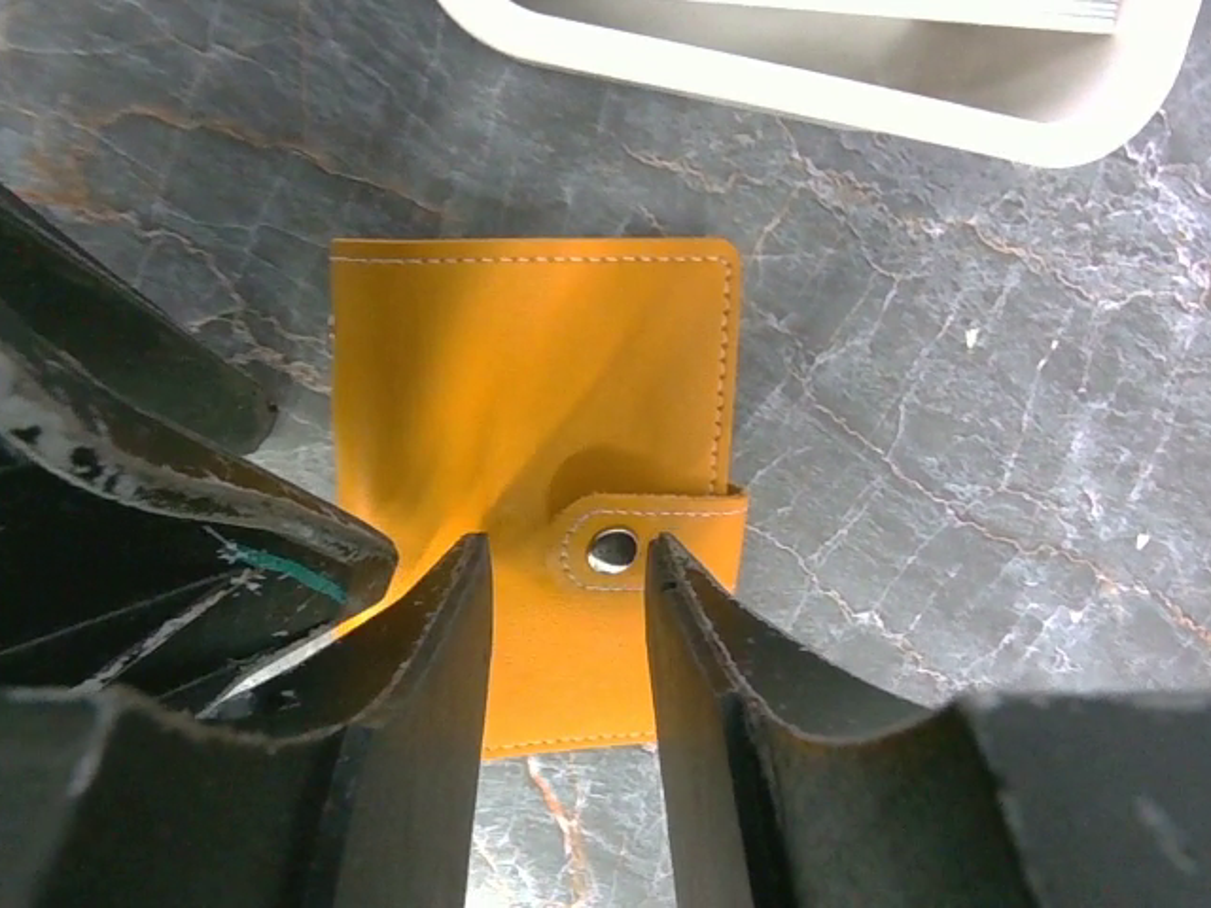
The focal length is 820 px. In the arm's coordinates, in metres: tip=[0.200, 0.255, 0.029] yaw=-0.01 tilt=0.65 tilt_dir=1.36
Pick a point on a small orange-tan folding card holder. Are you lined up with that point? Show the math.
Small orange-tan folding card holder: pixel (532, 388)
Where the gripper would land, going straight down: (566, 545)
Offset right in the picture ≈ -0.005 m
Offset up in the picture ≈ 0.029 m
Picture right, in the arm's axes = (cos(yaw), sin(yaw)) = (cos(-0.01), sin(-0.01)) = (1.000, -0.010)
Picture up, in the arm's axes = (-sin(yaw), cos(yaw)) = (0.010, 1.000)
Move = offset right * picture right + offset up * picture up = -0.005 * (1.000, -0.010) + 0.029 * (0.010, 1.000) = (-0.005, 0.029) m
Goal = tip + move = (0.200, 0.255) + (-0.005, 0.029) = (0.195, 0.284) m
Distance to move = sqrt((-0.005)^2 + 0.029^2) = 0.029 m
Lined up (within 0.02 m)? 0.029 >= 0.02, so no
